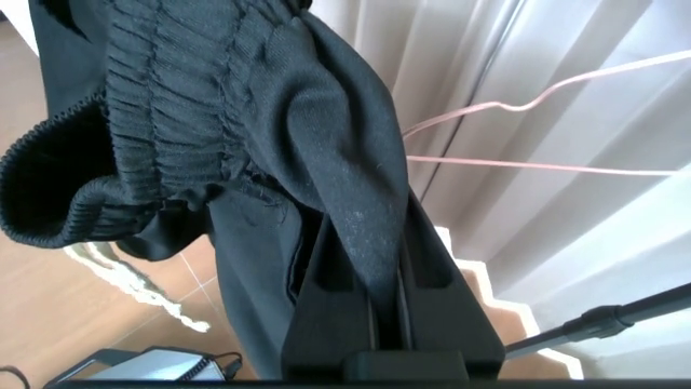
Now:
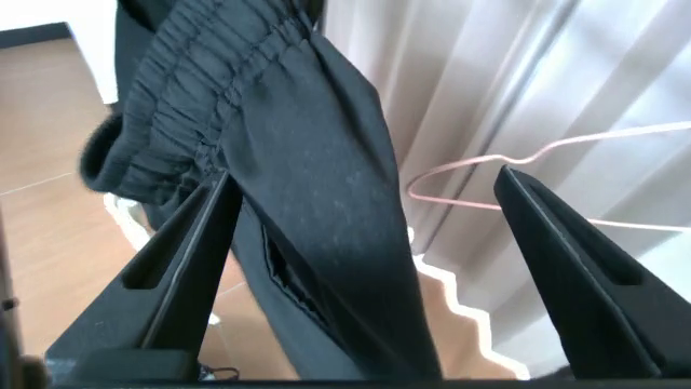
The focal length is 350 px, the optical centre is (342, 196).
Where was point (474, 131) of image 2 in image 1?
[454, 82]
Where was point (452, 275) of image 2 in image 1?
[446, 230]
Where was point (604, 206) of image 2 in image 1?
[593, 151]
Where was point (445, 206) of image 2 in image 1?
[433, 163]
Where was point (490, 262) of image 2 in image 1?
[483, 214]
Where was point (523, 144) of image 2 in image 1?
[511, 89]
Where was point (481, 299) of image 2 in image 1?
[476, 252]
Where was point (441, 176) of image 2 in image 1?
[425, 131]
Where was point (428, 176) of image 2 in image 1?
[412, 134]
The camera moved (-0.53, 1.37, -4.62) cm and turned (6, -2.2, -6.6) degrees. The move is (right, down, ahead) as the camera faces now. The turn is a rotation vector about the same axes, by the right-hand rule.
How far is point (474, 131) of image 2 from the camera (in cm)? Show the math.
Match in image 1: (454, 82)
Lens distortion: small
Without the rotation = (454, 82) rotated by (-6, 2.2, 6.6) degrees = (476, 134)
Disparity in y = 134 - 131 = 3 px, too small to triangulate
Depth ≈ 92.3 cm
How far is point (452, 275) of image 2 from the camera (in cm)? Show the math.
Match in image 1: (446, 230)
Lens distortion: small
Without the rotation = (446, 230) rotated by (-6, 2.2, 6.6) degrees = (456, 281)
Disparity in y = 281 - 275 = 6 px, too small to triangulate
Depth ≈ 130.6 cm
